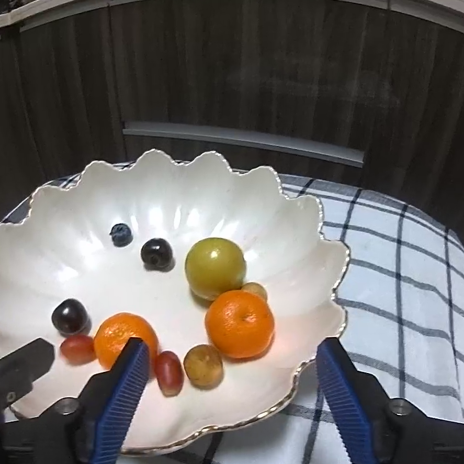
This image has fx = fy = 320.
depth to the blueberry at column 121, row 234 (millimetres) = 302
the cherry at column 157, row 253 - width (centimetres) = 2.9
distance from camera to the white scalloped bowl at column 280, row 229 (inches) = 11.1
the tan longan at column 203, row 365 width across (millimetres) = 25
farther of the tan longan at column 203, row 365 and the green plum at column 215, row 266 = green plum
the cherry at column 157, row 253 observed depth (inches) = 10.8
